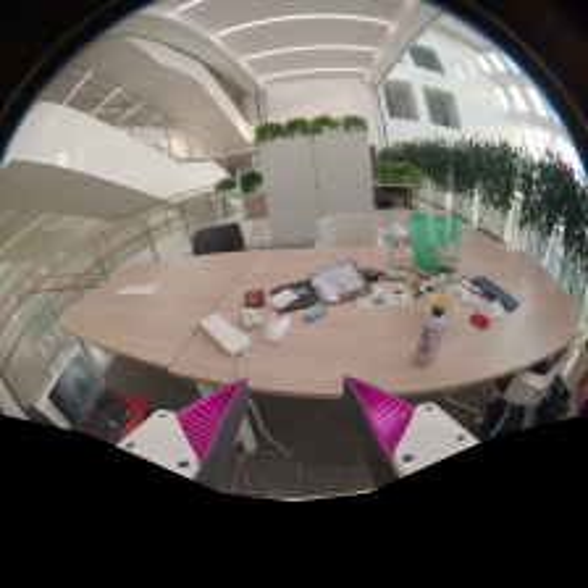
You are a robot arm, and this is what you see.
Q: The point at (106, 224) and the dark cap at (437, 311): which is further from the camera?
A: point at (106, 224)
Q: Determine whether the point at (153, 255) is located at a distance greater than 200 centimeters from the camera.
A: yes
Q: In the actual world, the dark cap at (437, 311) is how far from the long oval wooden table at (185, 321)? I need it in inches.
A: 34.5
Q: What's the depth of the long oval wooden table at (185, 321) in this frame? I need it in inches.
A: 33.6
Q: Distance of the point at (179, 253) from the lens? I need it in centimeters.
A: 406.6
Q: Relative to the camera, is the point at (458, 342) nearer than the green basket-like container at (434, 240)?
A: yes
